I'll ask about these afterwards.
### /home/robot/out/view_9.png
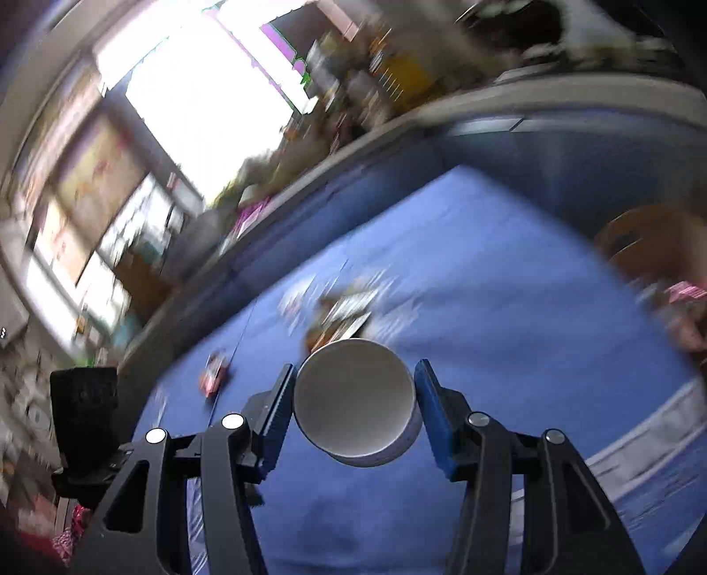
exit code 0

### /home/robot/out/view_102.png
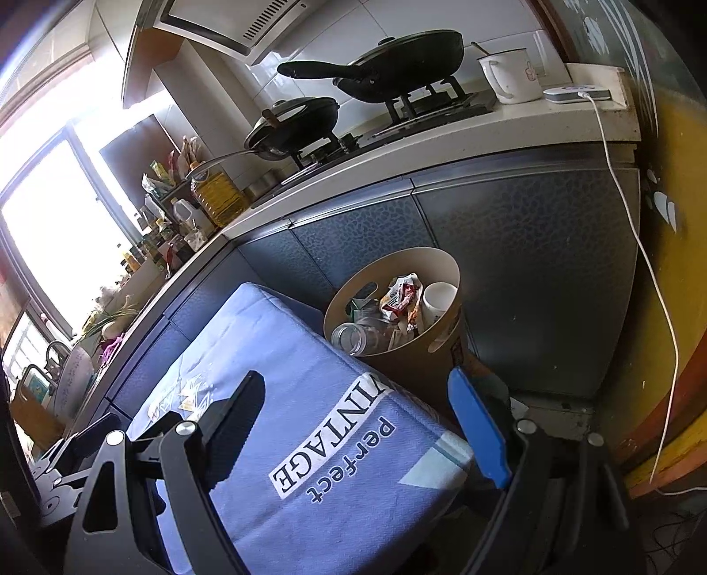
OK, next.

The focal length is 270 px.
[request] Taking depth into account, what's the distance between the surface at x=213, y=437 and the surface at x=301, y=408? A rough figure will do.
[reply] 0.20 metres
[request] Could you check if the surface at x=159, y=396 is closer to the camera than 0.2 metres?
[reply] no
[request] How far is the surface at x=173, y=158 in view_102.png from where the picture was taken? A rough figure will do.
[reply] 1.01 metres
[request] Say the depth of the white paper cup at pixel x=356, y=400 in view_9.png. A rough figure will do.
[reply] 0.10 metres
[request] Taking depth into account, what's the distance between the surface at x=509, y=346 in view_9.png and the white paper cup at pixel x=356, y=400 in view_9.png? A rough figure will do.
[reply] 0.13 metres
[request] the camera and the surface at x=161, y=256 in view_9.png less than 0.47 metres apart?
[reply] no
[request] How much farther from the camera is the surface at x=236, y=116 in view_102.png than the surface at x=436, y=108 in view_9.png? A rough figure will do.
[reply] 0.41 metres
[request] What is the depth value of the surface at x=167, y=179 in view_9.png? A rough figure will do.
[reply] 1.03 metres
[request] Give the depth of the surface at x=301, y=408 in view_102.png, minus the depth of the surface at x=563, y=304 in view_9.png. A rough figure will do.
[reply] 0.11 metres
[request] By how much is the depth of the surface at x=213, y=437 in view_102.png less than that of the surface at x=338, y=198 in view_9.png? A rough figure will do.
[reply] 0.68 metres
